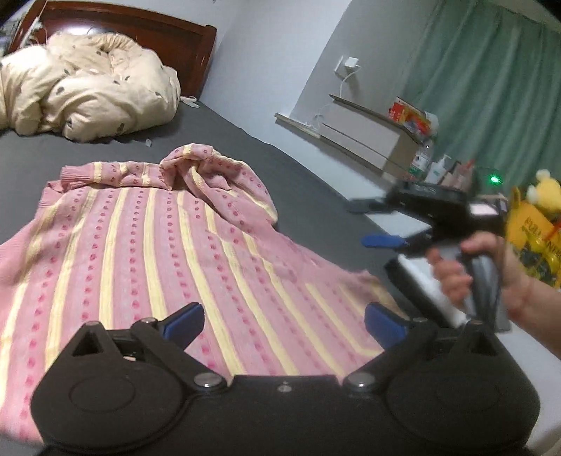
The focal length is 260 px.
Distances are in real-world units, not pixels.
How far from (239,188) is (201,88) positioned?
162.3 centimetres

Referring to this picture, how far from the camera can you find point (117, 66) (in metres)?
0.629

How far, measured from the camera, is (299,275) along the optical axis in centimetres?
35.6

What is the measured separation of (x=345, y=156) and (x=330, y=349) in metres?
0.706

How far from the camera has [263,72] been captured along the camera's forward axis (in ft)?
3.681

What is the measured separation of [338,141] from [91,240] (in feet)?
2.434

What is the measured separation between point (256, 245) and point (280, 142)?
0.798 m

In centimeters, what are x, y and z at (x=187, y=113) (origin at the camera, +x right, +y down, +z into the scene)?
(-46.9, -61.4, 108.1)

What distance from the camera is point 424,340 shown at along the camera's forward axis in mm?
74

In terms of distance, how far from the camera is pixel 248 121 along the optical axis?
1195 millimetres

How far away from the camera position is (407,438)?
3.9cm

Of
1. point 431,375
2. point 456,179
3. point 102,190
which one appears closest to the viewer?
point 431,375

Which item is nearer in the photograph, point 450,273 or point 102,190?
point 450,273

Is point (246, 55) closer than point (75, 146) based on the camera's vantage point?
No

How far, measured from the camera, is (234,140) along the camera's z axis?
0.907m

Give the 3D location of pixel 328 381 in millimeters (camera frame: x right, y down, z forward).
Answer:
(11, 37, 62)

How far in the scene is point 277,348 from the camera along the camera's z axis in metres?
0.234

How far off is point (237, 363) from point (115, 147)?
0.536 m

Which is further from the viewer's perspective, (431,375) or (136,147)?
(136,147)

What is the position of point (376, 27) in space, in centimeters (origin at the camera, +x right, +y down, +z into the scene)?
(43.6, -102.4, 87.9)

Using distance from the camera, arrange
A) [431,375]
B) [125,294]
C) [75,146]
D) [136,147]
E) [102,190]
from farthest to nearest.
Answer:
[136,147] → [75,146] → [102,190] → [125,294] → [431,375]

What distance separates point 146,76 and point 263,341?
0.768 metres

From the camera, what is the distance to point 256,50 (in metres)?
1.178
